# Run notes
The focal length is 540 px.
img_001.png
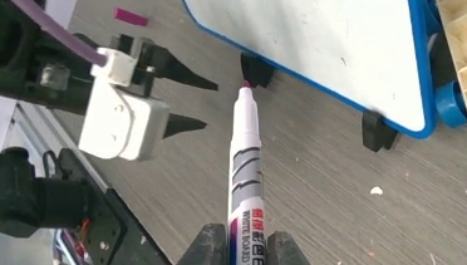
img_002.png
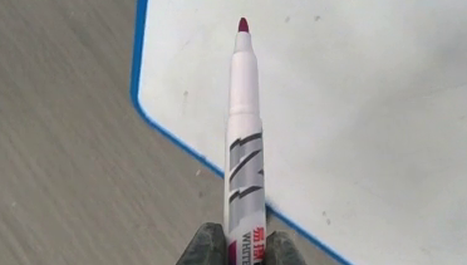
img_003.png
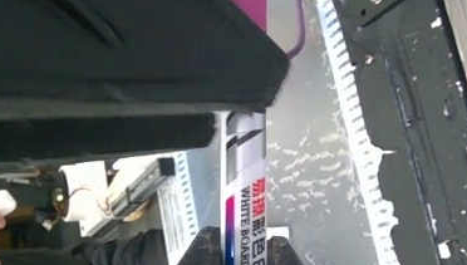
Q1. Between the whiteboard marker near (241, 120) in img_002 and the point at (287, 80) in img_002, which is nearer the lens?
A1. the whiteboard marker near (241, 120) in img_002

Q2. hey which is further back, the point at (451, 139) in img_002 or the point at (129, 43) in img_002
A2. the point at (129, 43) in img_002

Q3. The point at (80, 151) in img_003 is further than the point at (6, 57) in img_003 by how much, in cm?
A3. 5 cm

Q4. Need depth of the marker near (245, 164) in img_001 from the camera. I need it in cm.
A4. 16 cm

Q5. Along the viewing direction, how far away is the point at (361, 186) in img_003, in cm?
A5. 49 cm

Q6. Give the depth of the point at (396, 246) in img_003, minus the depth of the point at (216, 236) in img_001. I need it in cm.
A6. 32 cm

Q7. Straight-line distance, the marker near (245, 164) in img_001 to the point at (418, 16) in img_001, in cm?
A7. 17 cm

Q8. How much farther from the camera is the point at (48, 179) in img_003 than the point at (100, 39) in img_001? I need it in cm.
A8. 32 cm

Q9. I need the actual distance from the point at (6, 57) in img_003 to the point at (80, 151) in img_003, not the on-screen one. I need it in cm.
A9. 6 cm

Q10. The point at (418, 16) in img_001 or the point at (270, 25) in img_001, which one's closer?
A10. the point at (418, 16) in img_001

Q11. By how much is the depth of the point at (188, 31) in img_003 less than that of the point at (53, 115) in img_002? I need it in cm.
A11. 29 cm

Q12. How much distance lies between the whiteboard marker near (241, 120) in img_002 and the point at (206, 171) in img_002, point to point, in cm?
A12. 23 cm

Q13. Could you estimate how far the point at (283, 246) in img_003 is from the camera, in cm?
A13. 12 cm

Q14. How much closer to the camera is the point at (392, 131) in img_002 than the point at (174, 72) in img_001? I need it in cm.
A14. 19 cm

